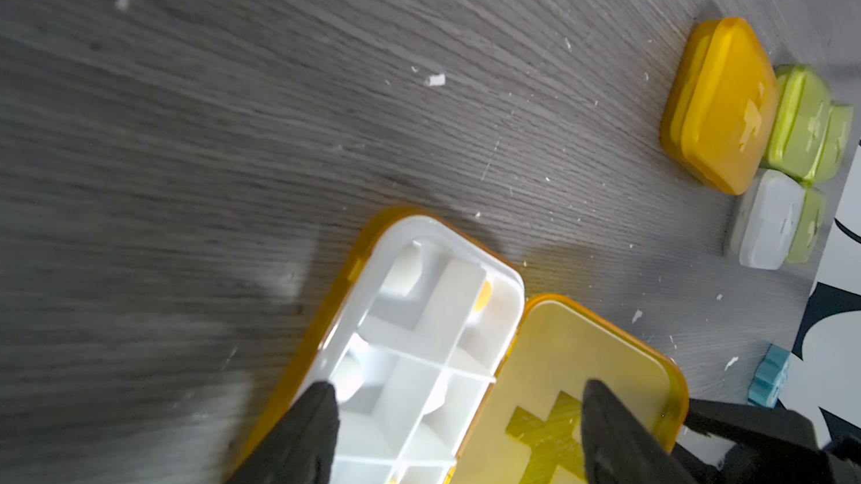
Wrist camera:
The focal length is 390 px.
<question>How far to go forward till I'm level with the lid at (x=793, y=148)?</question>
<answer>Around 202 mm forward.</answer>
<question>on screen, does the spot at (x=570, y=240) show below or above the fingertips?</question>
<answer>In the picture, the spot at (x=570, y=240) is above the fingertips.</answer>
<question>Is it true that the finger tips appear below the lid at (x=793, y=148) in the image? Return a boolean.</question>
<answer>True.</answer>
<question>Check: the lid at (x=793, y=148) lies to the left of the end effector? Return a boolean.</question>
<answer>False</answer>
